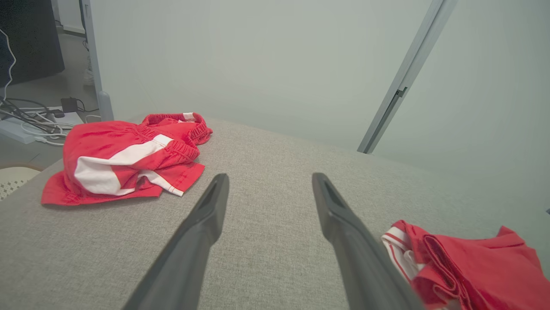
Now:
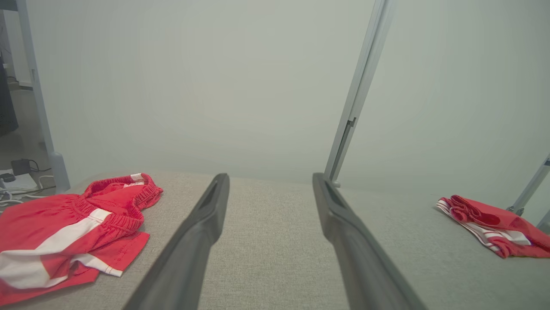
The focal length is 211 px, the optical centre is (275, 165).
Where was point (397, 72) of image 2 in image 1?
[463, 40]
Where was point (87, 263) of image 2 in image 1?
[152, 180]
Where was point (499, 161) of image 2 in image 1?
out of view
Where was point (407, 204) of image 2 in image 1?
[451, 182]
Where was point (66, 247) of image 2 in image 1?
[136, 161]
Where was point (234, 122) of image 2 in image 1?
[276, 79]
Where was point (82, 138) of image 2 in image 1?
[129, 80]
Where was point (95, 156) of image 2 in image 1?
[140, 100]
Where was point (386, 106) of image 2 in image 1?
[442, 79]
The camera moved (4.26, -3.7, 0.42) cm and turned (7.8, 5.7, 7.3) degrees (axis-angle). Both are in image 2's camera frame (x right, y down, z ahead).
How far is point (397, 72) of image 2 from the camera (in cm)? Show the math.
Match in image 1: (463, 40)
Lens distortion: too large to triangulate
Estimated depth ≈ 69.0 cm
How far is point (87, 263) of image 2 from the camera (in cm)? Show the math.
Match in image 1: (152, 180)
Lens distortion: too large to triangulate
Estimated depth ≈ 21.4 cm
